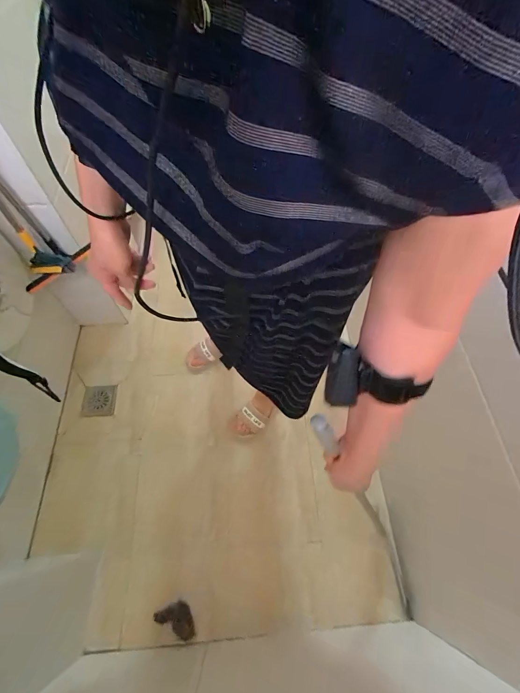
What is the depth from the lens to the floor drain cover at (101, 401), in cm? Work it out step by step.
Opposite edges: (82, 400), (116, 400)
Physical size across the view ≈ 13.1 cm
Size in the image = 116 - 82 = 34 px
Focal length ≈ 310 px
Depth = focal length · physical size / size in the image = 310 · 13.1 / 34 = 119.4 cm
